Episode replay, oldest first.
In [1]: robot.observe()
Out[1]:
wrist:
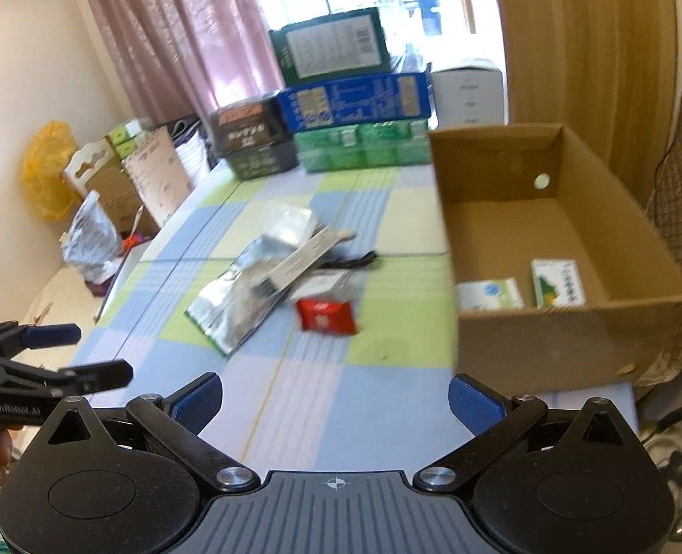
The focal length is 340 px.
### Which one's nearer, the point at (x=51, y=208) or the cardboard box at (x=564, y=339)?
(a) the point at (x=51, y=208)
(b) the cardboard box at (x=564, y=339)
(b)

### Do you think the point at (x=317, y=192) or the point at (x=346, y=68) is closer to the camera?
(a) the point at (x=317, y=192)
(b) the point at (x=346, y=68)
(b)

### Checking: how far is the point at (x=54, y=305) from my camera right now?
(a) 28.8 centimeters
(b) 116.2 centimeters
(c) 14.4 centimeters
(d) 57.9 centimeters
(b)

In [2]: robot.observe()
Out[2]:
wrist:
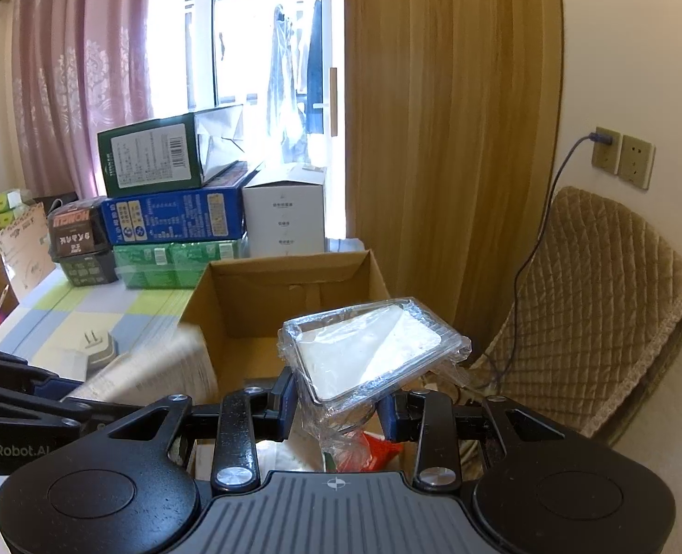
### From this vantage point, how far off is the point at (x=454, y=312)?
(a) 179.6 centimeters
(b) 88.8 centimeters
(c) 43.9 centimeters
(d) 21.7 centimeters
(b)

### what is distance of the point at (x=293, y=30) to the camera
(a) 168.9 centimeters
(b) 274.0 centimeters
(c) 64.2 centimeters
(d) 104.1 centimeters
(a)

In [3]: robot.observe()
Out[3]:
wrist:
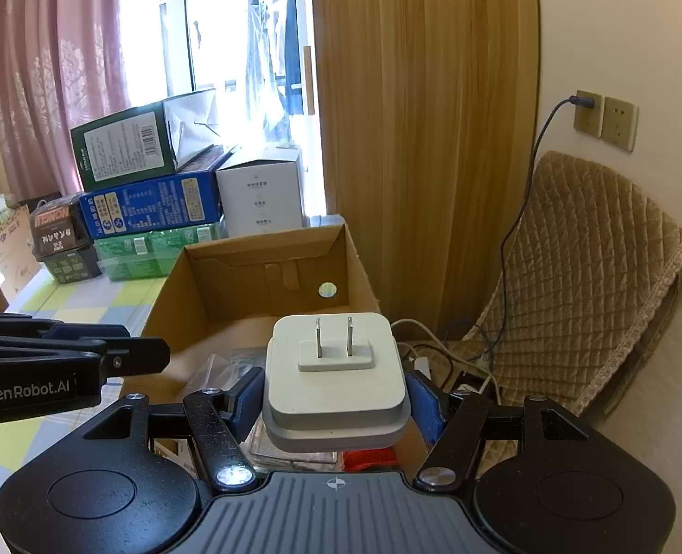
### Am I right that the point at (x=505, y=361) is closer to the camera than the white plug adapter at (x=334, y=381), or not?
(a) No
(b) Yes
(a)

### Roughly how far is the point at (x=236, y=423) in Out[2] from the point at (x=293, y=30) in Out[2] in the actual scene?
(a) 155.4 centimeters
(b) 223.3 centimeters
(b)

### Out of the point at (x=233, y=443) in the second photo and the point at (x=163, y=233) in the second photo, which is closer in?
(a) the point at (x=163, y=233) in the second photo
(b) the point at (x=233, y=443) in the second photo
(b)

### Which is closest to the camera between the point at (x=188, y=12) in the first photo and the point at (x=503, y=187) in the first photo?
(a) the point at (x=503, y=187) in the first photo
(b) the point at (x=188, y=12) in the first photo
(a)

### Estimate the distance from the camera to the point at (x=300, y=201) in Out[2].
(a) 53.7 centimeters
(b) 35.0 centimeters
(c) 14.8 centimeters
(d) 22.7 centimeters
(a)

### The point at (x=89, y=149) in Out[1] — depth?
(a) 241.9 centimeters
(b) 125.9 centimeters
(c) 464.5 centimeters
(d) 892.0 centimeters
(b)

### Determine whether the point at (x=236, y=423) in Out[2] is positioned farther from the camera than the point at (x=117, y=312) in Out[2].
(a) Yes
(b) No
(b)

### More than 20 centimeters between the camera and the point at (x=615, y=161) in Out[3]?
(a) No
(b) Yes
(b)

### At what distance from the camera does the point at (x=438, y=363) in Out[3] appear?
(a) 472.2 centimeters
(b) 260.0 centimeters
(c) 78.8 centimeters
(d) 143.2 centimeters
(c)

